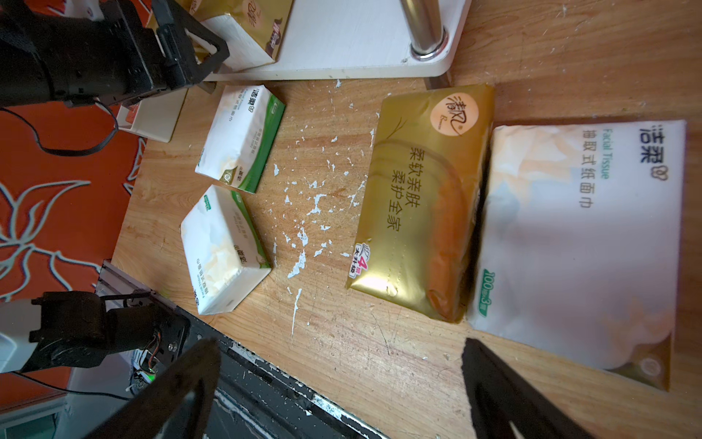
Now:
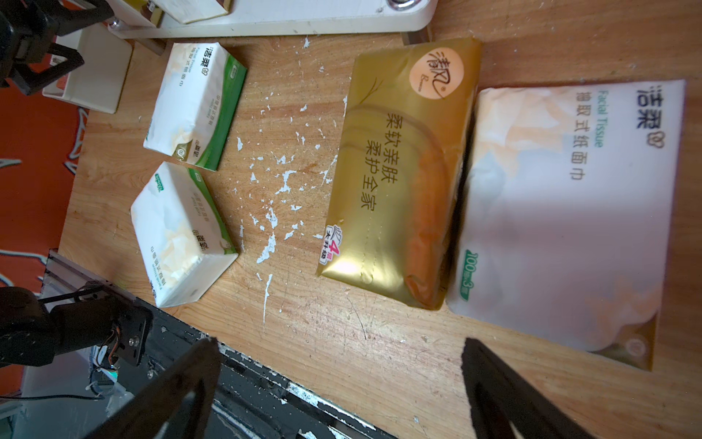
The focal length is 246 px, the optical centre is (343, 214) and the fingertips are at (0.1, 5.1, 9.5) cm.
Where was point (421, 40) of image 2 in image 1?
[442, 83]
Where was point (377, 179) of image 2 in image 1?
[401, 203]
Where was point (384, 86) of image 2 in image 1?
[408, 124]
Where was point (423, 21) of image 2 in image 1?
[443, 68]
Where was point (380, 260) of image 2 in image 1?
[404, 275]
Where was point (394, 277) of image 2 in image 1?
[417, 291]
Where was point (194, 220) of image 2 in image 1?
[235, 236]
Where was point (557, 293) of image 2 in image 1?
[571, 312]
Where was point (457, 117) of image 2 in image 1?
[473, 151]
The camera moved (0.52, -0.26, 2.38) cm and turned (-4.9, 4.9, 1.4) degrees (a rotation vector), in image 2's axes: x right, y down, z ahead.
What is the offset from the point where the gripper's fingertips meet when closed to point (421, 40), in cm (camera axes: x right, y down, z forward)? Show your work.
Match in image 1: (442, 83)
Lens distortion: small, but non-square pixels can throw off triangulation
Depth: about 20.8 cm
Right of the camera: about 6.6 cm
Down from the camera: about -13.7 cm
Offset = (right, down, depth) - fingertips = (6.6, -13.7, 20.8) - (0.1, 5.1, 9.5) = (6.5, -18.8, 11.3) cm
Is that point where the fingertips would close? no
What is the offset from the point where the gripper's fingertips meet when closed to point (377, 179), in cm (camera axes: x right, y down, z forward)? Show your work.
Match in image 1: (401, 203)
Lens distortion: small
Corrected for the turn = (401, 203) rotated by (4.9, -4.9, -1.4) degrees = (379, 181)
Shift in x = 379 - 377 = 2 px, too small to triangulate
Depth: about 15.4 cm
Right of the camera = (x - centre x) * depth / focal length = (377 - 343) * 15.4 / 246 = 2.1 cm
Down from the camera = (y - centre y) * depth / focal length = (179 - 214) * 15.4 / 246 = -2.2 cm
Offset = (right, down, depth) - fingertips = (2.1, -2.2, 15.4) - (0.1, 5.1, 9.5) = (2.0, -7.3, 5.9) cm
Is that point where the fingertips would close? no
